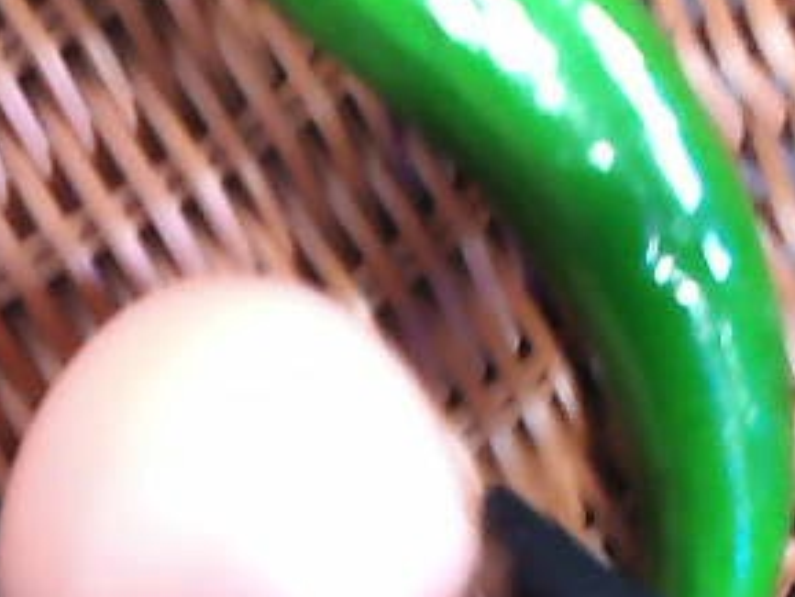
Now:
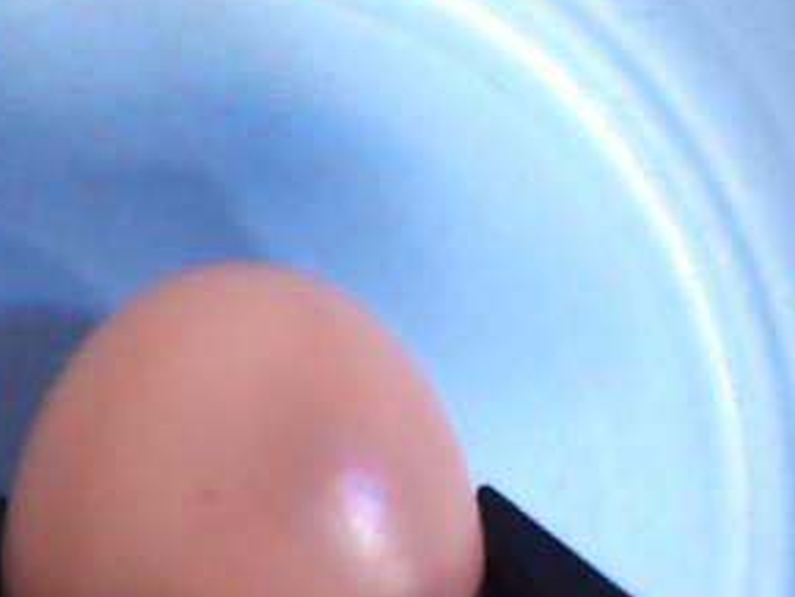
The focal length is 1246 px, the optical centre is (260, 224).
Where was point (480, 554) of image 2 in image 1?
on the gripper
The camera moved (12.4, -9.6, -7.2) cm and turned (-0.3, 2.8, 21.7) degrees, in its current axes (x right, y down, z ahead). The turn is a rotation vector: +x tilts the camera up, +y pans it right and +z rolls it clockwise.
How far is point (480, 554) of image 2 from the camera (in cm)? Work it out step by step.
Match in image 1: it moves with the camera, so can't triangulate
Depth by eye ~ 10.9 cm
